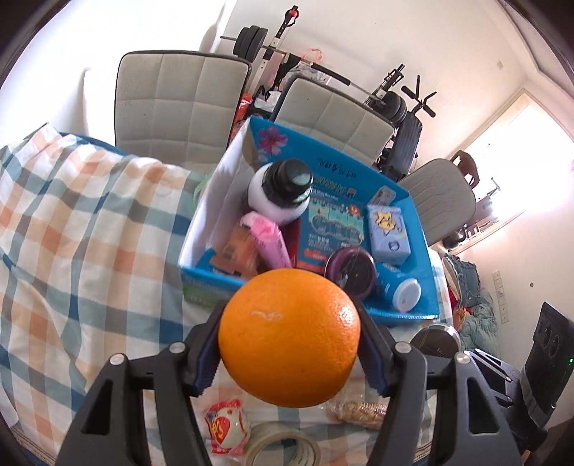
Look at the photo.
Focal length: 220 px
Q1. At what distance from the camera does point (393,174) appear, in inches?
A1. About 65.0 in.

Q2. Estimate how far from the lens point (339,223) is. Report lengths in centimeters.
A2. About 32.7 cm.

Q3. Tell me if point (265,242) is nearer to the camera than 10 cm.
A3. No.

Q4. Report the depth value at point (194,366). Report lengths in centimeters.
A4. About 6.6 cm.

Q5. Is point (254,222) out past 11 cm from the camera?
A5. Yes.

